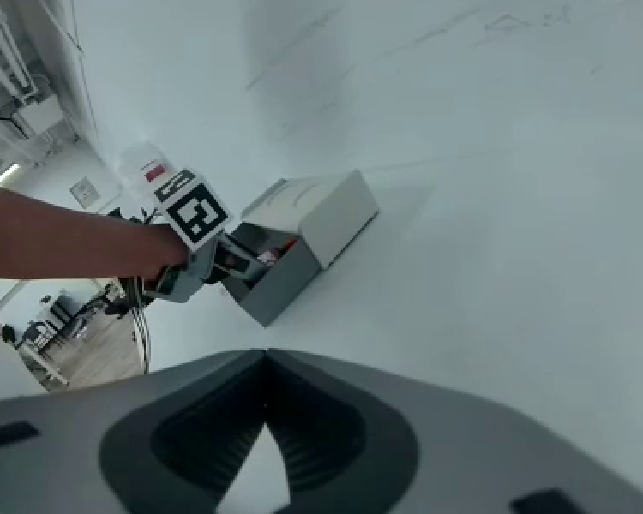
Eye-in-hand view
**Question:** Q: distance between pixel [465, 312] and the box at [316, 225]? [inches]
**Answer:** approximately 8.0 in

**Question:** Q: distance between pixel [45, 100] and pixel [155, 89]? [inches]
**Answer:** approximately 107.1 in

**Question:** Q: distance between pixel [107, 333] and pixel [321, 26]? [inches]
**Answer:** approximately 147.2 in

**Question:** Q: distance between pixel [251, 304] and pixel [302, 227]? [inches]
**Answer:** approximately 4.7 in

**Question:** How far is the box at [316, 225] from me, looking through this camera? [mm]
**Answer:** approximately 349 mm

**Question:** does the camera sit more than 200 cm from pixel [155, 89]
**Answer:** no

